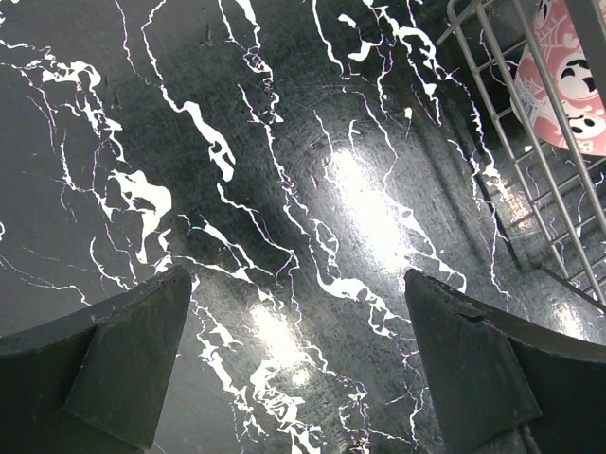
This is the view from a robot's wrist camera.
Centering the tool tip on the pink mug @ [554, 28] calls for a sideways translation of 11.7 centimeters to the right.
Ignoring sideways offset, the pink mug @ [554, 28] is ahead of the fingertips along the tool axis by 9.9 centimeters.
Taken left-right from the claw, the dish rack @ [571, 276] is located 19.9 centimeters to the right.
